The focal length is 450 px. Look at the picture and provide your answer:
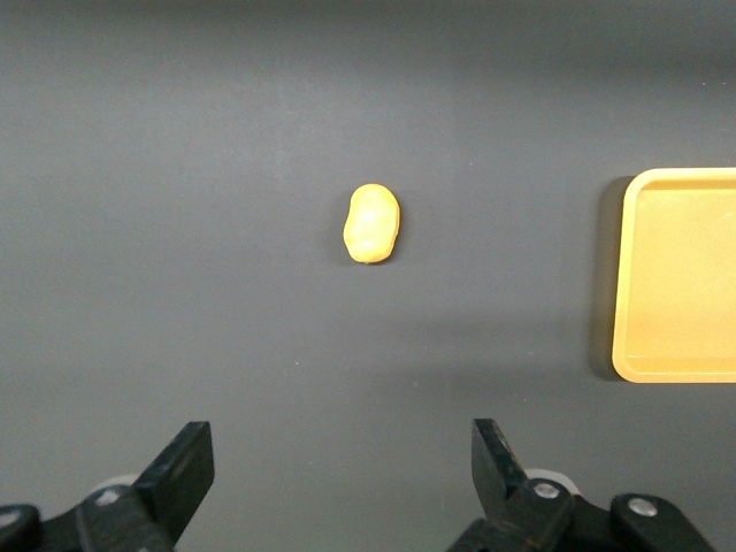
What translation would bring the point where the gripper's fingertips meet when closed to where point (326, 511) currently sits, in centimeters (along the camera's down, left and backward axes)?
(26.6, 5.5, -46.7)

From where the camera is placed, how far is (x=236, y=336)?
595 millimetres

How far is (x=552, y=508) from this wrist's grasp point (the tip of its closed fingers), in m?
0.084

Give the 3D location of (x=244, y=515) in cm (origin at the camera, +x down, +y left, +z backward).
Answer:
(33.8, 18.3, -63.6)

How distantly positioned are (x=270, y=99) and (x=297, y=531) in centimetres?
59.3

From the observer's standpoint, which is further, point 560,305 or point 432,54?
point 560,305

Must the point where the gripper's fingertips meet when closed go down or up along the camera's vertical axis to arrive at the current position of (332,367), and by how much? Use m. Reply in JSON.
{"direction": "down", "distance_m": 0.054}

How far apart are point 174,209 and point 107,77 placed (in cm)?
17.8

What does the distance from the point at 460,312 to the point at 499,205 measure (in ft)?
0.475

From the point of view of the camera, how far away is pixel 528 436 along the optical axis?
0.605 metres

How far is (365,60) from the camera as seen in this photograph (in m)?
0.537

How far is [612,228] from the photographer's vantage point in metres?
0.558

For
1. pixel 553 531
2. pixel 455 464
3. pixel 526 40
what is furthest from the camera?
pixel 455 464

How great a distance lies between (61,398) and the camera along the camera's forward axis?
2.021 ft

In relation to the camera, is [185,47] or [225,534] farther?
[225,534]

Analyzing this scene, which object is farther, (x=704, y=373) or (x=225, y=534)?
(x=225, y=534)

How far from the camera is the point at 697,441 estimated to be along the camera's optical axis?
23.57 inches

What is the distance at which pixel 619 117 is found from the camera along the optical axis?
53.7 cm

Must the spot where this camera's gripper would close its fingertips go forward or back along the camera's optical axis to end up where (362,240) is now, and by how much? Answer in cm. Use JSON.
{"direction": "forward", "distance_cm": 35.9}

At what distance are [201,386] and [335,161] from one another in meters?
0.352

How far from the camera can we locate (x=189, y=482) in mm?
132

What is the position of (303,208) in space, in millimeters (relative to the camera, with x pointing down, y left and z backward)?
(-92, 87, -567)

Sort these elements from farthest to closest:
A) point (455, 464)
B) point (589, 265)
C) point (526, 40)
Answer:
point (455, 464), point (589, 265), point (526, 40)

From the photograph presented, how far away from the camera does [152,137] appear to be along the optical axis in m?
0.557

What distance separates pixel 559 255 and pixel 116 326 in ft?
1.939

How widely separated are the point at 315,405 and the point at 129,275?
30.2cm

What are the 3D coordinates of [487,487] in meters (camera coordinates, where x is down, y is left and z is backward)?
(0.062, -0.035, -0.132)
